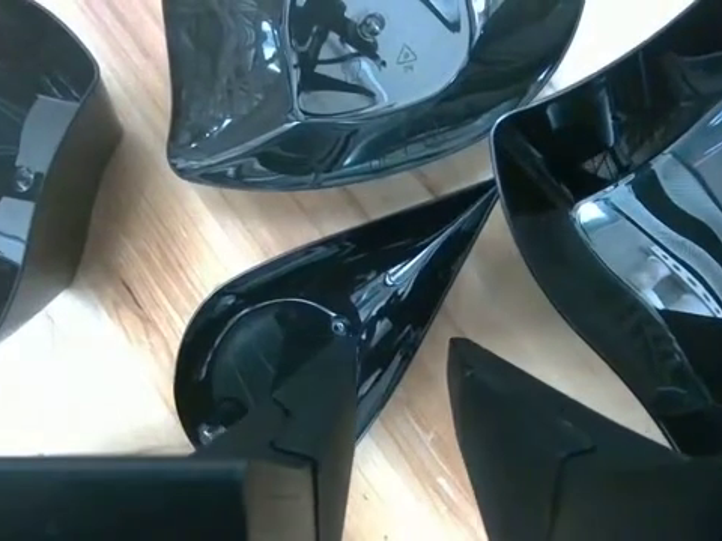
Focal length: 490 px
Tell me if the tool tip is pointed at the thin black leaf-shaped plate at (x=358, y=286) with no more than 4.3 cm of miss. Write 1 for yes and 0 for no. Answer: 1
